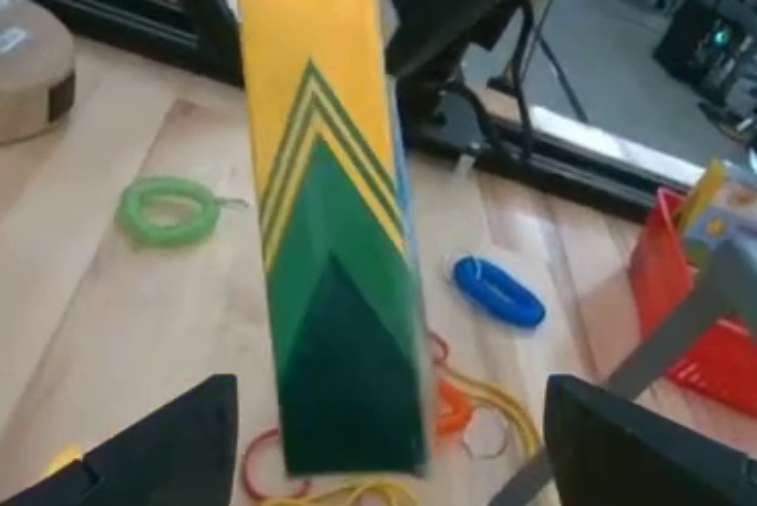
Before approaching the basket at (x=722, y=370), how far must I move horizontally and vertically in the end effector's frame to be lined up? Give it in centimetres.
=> right 21.4; down 12.8
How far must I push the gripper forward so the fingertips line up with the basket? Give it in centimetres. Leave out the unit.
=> 25.2
